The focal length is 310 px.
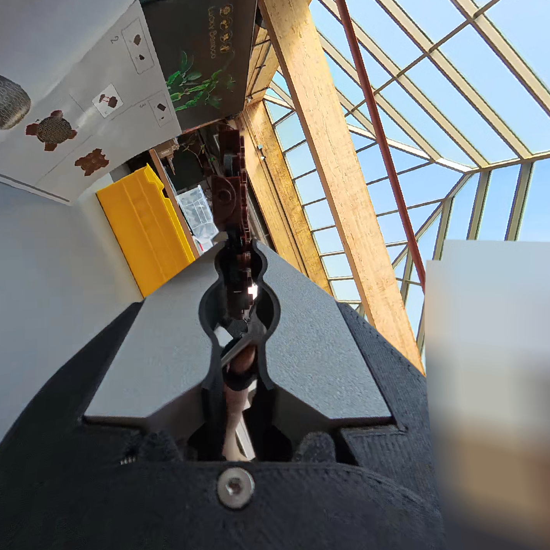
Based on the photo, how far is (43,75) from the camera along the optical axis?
0.561 feet

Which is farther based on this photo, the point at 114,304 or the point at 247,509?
the point at 114,304

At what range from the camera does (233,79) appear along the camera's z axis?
347mm

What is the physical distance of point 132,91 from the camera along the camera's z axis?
0.282 m

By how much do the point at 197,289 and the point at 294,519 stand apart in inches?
2.63

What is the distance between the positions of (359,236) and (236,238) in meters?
5.004

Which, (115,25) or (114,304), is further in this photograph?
(114,304)

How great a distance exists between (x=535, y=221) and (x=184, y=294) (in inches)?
268.18

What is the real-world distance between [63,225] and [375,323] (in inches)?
204.82

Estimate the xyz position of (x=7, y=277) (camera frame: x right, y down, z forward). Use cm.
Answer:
(-19.5, 0.2, 20.8)

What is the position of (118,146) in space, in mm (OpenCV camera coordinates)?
(-184, -151, 347)

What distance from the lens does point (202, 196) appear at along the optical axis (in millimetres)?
2087

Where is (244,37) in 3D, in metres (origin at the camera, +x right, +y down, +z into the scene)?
(-0.030, -0.228, 0.293)

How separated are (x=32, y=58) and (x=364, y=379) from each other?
23.1 centimetres

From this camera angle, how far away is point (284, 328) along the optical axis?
0.087m

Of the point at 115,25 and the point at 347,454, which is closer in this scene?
the point at 347,454

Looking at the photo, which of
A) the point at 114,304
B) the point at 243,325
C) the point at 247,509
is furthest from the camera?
the point at 114,304

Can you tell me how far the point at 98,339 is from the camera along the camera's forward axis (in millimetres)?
79

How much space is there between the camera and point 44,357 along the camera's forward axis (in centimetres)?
21.6

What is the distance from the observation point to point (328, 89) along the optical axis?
14.672 feet

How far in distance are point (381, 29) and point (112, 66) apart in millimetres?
6288

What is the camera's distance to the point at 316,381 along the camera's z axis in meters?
0.073

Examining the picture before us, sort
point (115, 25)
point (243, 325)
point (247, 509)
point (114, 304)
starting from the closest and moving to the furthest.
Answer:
point (247, 509)
point (115, 25)
point (243, 325)
point (114, 304)
